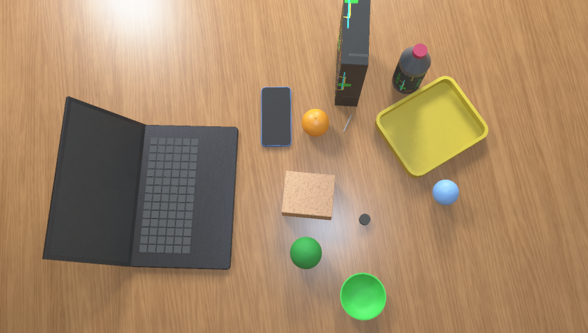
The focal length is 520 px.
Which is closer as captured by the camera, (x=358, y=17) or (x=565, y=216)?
(x=358, y=17)

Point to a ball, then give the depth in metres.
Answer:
[306, 252], 1.092 metres

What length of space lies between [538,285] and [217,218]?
0.71 meters

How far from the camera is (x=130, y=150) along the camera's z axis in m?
1.18

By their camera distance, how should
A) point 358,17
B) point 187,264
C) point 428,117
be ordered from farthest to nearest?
point 428,117 > point 187,264 > point 358,17

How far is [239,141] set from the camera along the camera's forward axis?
1.23 m

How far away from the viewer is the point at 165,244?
1.16 m

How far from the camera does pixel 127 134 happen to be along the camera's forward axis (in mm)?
1180

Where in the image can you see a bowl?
(362, 296)

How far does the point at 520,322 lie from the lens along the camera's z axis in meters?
1.12

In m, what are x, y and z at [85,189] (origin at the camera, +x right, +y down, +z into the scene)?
(-0.427, 0.048, 1.076)

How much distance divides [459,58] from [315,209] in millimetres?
518

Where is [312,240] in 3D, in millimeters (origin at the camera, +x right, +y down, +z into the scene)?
(39, 156, 1112)

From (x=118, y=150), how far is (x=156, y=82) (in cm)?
20.9

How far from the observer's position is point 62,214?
3.366 ft

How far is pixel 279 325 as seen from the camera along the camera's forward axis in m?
1.12

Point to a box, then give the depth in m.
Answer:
(352,52), 1.035 m

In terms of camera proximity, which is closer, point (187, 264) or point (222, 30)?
point (187, 264)

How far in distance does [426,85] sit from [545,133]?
0.30 m

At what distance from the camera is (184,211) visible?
1.18 metres

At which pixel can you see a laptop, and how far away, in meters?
(141,192), 1.188 meters
